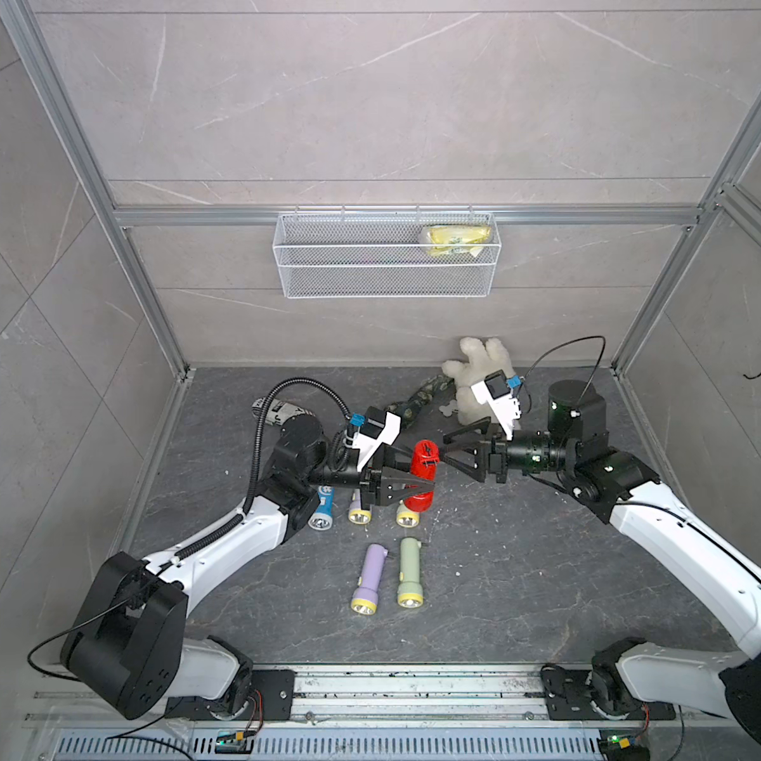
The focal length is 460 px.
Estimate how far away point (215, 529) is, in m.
0.538
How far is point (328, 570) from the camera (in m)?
0.887
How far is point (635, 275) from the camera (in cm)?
105.6
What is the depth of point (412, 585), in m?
0.835
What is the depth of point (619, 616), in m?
0.833
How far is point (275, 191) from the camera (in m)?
0.911
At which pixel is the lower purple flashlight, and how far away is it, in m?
(364, 602), 0.819 m
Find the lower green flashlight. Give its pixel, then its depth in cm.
(409, 593), 82.1 cm
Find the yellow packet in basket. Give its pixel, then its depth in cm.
(443, 241), 86.8 cm
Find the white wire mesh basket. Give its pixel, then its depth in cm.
(418, 254), 91.5 cm
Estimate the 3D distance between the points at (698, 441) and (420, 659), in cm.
73.8
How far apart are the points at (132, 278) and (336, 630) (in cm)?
85.0
